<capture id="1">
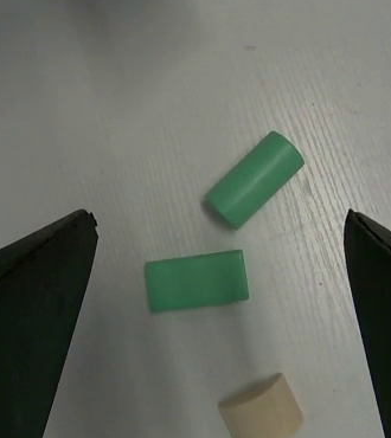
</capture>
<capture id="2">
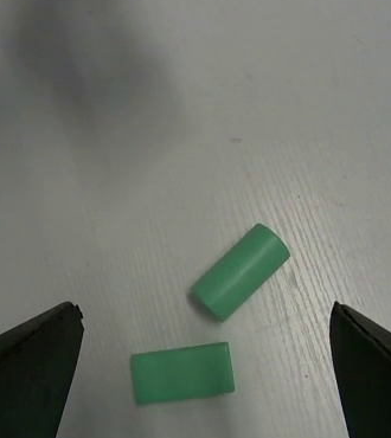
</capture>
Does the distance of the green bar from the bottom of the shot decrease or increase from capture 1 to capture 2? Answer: Decrease.
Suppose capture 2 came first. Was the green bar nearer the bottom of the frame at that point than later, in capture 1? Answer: Yes.
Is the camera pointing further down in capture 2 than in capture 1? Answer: No.
